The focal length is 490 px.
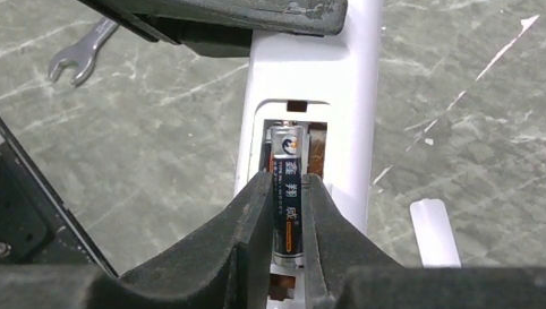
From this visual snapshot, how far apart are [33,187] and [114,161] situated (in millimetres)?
72

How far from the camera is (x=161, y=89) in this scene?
0.472m

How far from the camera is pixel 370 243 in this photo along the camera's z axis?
0.090 m

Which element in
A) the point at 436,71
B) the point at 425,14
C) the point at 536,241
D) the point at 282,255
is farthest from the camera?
the point at 425,14

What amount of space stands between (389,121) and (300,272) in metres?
0.296

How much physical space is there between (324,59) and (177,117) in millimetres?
318

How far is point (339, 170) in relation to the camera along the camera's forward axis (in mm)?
152

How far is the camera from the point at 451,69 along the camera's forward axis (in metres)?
0.434

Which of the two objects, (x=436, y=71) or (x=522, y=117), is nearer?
(x=522, y=117)

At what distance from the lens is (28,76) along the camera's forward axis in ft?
1.656

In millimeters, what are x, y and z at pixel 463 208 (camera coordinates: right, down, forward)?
(149, 42, 379)

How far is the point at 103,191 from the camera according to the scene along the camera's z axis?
0.434 meters

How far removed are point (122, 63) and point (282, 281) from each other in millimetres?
399

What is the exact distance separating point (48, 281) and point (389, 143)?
1.297ft

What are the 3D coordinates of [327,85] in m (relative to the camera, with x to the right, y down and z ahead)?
(0.018, -0.022, 0.154)

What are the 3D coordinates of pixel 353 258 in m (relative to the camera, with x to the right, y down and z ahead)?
(0.014, 0.017, 0.083)

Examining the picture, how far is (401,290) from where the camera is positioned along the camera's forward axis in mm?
33

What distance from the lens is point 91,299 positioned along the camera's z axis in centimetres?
3.5

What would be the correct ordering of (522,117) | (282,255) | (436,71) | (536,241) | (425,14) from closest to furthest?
(282,255), (536,241), (522,117), (436,71), (425,14)

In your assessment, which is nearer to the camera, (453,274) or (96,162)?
(453,274)

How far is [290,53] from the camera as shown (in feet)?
0.521

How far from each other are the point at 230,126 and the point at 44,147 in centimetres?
17.3
